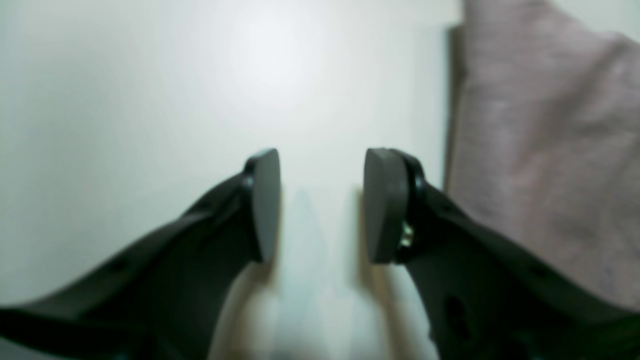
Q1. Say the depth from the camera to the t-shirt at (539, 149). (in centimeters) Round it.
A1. 15 centimeters

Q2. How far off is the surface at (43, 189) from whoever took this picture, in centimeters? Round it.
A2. 12 centimeters

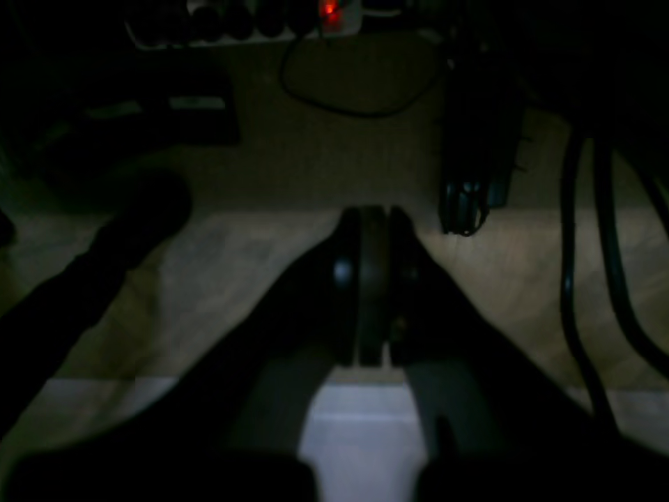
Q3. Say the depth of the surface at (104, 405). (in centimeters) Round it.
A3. 118 centimeters

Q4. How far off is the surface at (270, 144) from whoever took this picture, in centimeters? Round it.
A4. 73 centimeters

